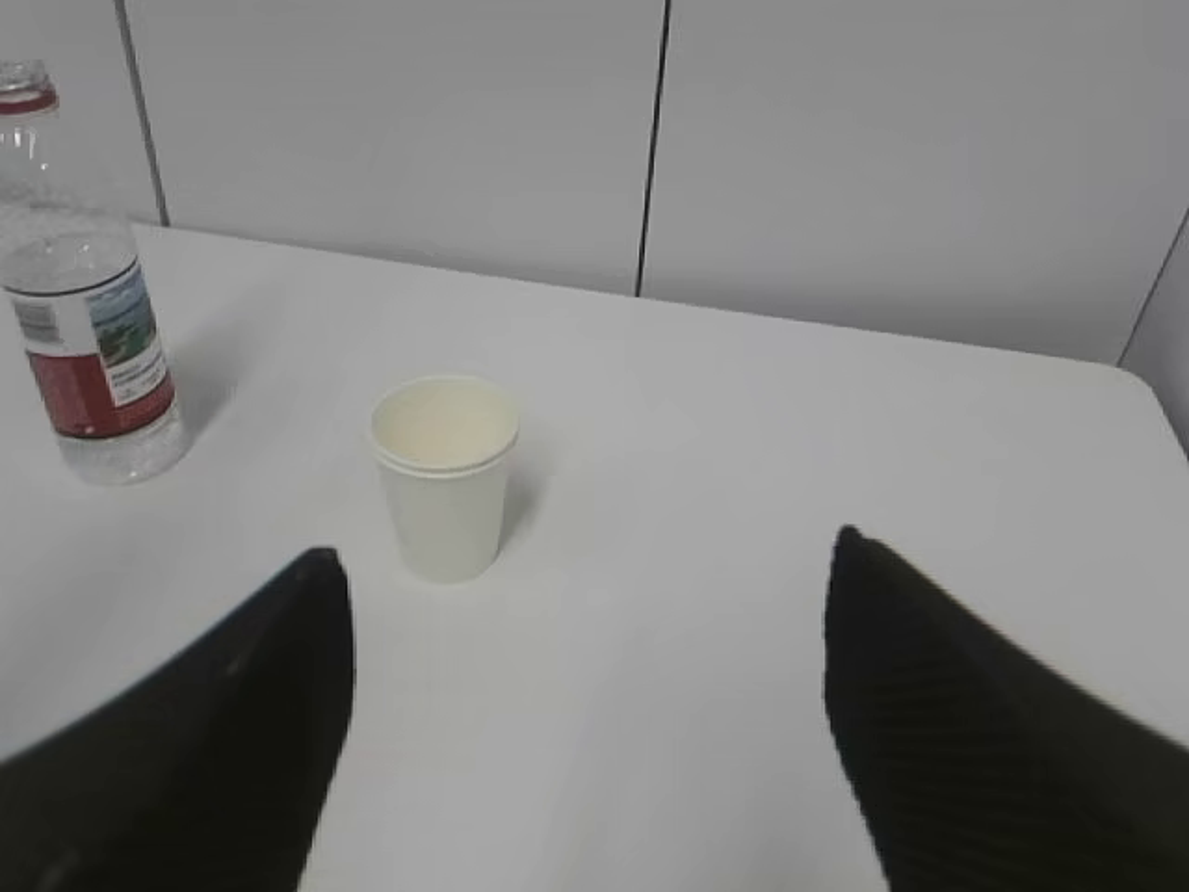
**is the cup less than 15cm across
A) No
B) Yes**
B

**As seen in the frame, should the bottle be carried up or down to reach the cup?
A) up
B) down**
B

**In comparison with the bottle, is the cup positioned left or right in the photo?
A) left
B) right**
B

